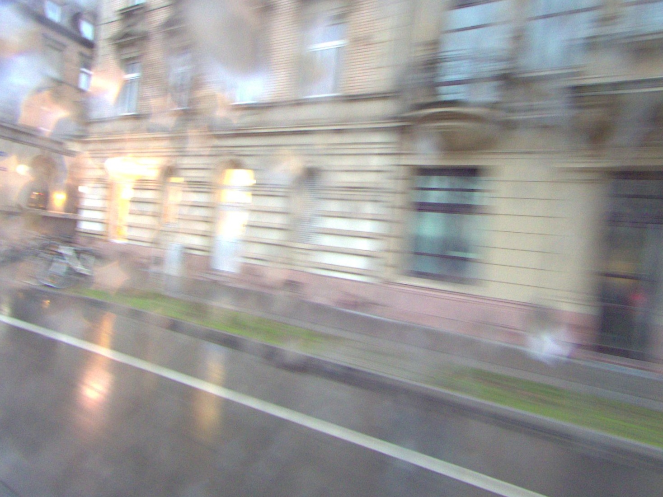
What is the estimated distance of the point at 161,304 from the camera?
9477 mm

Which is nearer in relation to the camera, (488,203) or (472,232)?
(488,203)

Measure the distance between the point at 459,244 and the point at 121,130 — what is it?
1348 cm

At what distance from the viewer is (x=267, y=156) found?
13.0 m

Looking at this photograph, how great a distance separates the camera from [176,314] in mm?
8487

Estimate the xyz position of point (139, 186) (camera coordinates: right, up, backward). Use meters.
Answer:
(-6.92, 2.15, -16.31)

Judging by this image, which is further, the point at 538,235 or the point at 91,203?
the point at 91,203

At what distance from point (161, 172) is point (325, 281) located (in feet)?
25.7

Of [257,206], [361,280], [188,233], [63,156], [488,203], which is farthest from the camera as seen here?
[63,156]

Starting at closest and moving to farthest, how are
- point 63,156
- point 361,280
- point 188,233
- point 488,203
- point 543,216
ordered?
point 543,216
point 488,203
point 361,280
point 188,233
point 63,156

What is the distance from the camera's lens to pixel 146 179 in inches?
628

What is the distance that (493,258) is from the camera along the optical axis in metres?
9.21

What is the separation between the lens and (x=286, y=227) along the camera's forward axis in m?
12.5

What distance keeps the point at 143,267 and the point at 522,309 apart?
40.9ft

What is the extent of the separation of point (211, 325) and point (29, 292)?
500 cm

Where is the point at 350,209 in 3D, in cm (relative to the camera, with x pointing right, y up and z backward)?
(49, 95, -1138)

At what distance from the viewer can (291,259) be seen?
12602 mm

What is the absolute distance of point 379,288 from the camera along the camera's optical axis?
10.6 m

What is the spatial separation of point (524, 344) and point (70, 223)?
1271 inches

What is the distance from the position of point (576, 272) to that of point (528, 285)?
930 millimetres

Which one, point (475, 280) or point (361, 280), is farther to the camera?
point (361, 280)

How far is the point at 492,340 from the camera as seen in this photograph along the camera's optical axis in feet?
29.1

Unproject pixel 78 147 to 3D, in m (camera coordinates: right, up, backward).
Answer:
(-10.23, 3.93, -18.44)
